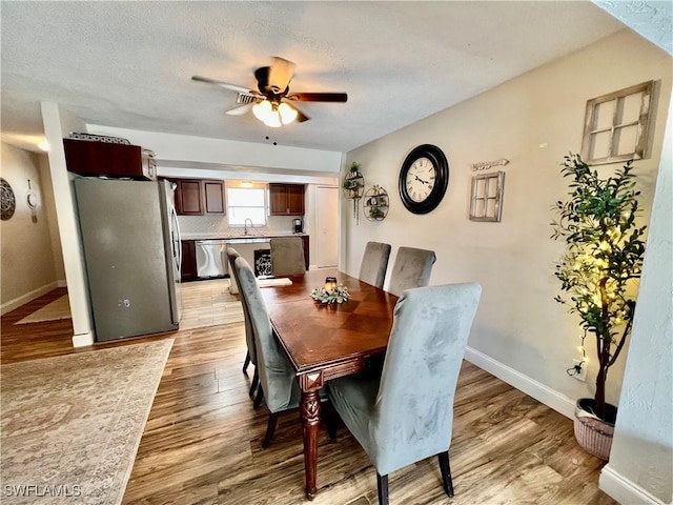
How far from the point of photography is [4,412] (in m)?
1.93

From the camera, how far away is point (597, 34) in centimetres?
158

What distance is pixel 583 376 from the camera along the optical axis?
1801mm

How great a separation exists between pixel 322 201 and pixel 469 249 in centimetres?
484

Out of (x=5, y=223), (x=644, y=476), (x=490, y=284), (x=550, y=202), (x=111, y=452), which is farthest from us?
(x=5, y=223)

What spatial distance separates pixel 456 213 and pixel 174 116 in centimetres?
307

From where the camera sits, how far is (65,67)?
6.28 feet

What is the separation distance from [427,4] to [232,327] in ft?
11.4

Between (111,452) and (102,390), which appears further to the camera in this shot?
(102,390)

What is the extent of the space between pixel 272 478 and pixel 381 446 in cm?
71

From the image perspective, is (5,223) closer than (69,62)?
No

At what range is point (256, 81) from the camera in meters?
2.13

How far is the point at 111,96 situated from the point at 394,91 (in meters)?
2.47

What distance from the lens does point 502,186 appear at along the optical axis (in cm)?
223

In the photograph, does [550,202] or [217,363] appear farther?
[217,363]

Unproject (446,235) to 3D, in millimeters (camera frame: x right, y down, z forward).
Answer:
(1125, -178, 2789)

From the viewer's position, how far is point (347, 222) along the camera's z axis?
4.71 m

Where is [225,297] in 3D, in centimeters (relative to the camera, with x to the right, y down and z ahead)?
(-190, 77, 467)

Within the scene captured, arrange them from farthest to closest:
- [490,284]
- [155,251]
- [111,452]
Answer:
1. [155,251]
2. [490,284]
3. [111,452]

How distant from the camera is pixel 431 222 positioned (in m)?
2.96

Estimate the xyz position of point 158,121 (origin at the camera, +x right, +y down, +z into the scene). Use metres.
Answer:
(-1.98, -1.46, 3.03)

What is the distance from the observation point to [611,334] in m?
1.50

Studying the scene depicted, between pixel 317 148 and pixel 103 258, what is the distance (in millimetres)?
3115
